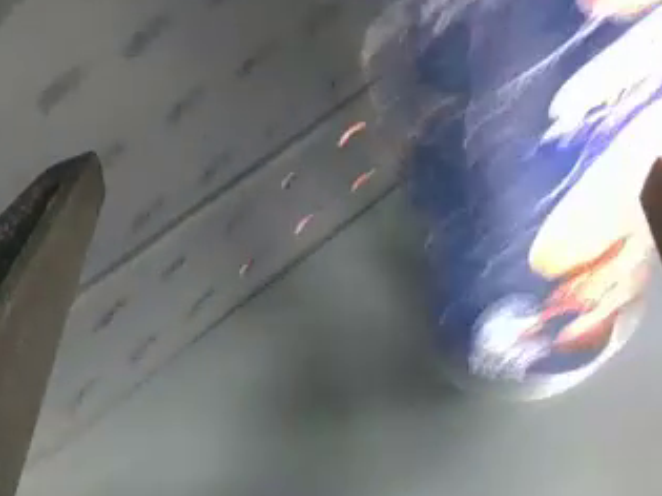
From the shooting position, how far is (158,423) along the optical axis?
0.754ft

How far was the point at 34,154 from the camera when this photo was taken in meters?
0.163

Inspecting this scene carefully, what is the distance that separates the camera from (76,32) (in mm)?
151

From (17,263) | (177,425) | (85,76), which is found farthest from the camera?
(177,425)

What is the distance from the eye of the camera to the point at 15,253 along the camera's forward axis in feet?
0.313

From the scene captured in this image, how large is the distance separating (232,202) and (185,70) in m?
0.052

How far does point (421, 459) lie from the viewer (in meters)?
0.216

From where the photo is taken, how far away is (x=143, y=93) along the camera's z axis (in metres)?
0.172

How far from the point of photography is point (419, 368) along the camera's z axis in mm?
232

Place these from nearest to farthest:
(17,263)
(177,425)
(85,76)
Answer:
1. (17,263)
2. (85,76)
3. (177,425)

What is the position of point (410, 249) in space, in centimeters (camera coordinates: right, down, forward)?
(2.9, 0.0, 25.6)

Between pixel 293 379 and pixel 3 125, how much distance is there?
124mm

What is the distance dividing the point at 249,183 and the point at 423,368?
8.4 cm

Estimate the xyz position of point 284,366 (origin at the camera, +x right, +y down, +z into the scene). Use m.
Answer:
(-0.016, 0.041, 0.236)

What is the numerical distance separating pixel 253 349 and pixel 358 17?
11.7 cm

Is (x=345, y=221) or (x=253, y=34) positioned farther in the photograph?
(x=345, y=221)

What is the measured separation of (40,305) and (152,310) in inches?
4.98

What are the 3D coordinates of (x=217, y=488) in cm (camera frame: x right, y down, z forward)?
(-3.6, 7.6, 21.8)

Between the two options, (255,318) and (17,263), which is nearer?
(17,263)

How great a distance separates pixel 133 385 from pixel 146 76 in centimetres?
11.3

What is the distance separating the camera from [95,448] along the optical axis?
22.7cm

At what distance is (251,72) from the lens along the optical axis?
0.189m

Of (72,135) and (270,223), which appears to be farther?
(270,223)
